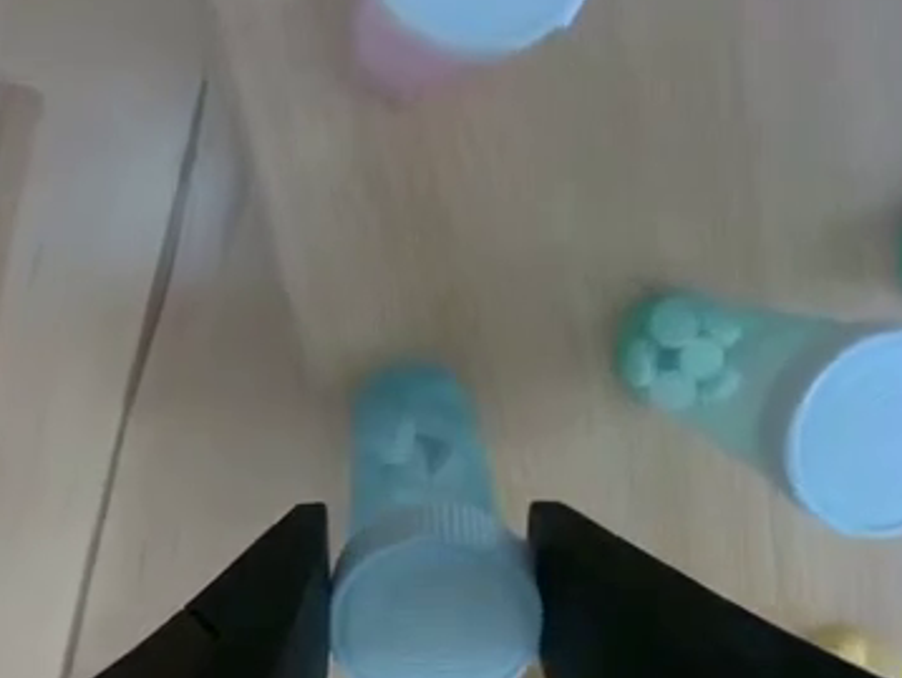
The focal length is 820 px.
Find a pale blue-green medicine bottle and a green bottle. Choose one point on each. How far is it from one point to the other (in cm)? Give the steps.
Pale blue-green medicine bottle: pixel (432, 593), depth ≈ 9.5 cm
Green bottle: pixel (830, 399), depth ≈ 9.5 cm
Gap in the image plane ≈ 5.2 cm
Depth gap = 9.5 - 9.5 = 0.0 cm
Straight-line distance = sqrt(gap in the image plane^2 + depth gap^2) = sqrt(5.2^2 + 0.0^2) = 5.2 cm
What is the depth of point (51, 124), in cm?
17.8
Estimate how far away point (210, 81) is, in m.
0.179
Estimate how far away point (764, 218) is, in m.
0.151
